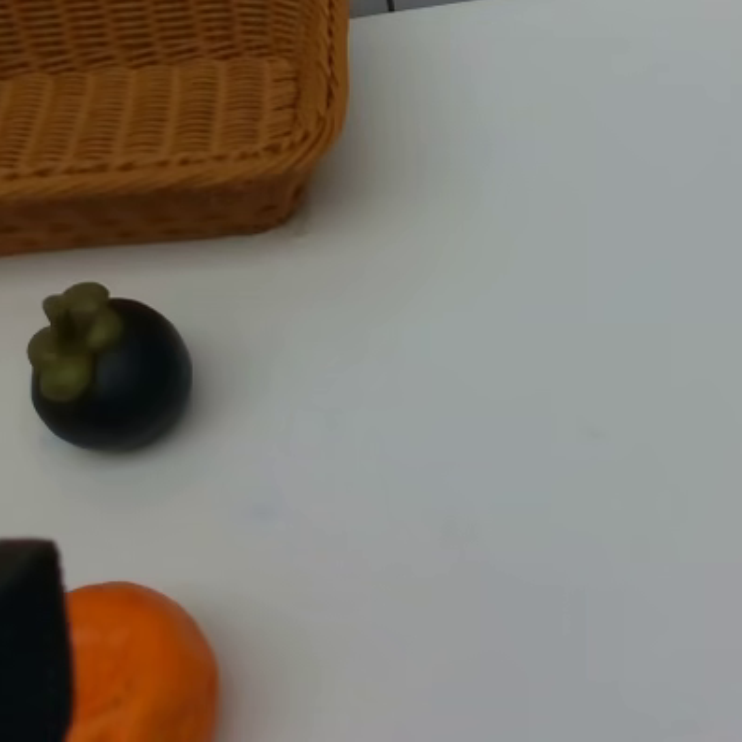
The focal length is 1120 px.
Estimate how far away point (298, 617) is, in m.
0.418
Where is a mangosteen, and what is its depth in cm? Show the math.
Location: (109, 359)
Edges: (31, 344), (187, 401)
Span in pixels = sqrt((187 - 31)^2 + (401 - 344)^2) = 166 px
Actual span: about 6.5 cm
Distance from the camera = focal length * actual span / span in pixels = 1120 * 6.5 / 166 = 43.9 cm
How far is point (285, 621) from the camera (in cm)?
41.8
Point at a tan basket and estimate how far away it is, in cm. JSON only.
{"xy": [118, 98], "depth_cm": 64.3}
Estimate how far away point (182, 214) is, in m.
0.541
